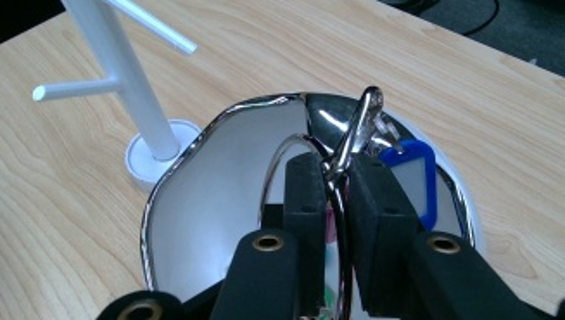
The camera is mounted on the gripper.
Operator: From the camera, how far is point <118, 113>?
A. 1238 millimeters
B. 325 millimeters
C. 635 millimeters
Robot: B
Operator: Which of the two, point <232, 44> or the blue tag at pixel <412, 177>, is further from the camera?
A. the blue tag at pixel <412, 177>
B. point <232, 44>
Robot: B
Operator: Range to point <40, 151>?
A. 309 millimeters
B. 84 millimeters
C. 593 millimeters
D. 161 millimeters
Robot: A
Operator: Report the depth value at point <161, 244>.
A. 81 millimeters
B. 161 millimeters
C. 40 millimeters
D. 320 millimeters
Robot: B
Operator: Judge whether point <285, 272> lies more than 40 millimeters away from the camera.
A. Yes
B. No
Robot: A
